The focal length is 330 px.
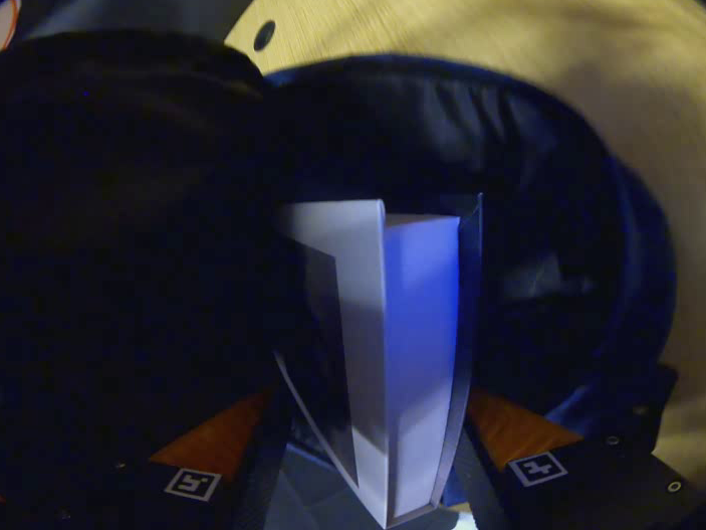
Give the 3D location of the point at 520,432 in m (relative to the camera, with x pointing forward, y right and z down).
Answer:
(0.085, 0.057, 0.065)

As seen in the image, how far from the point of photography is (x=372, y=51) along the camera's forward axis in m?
0.207

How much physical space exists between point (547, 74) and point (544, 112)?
0.037 m

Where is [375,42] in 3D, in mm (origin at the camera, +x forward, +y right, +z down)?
(202, 19, -204)

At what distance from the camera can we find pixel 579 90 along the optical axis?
4.60 inches

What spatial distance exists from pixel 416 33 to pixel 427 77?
0.078 metres

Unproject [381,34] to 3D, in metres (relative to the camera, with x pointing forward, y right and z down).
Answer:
(0.196, 0.024, -0.209)

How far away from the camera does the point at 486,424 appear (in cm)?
9.6

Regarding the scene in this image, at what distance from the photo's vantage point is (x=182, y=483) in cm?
6.0

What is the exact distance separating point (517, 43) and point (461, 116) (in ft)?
0.248

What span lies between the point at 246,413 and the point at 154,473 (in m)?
0.052

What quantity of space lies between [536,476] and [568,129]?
0.166 metres

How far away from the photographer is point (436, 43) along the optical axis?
168 mm

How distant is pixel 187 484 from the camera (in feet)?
0.197

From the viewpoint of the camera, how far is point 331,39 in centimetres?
23.2

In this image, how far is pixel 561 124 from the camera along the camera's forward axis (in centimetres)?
12.3

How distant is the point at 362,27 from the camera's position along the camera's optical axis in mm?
205
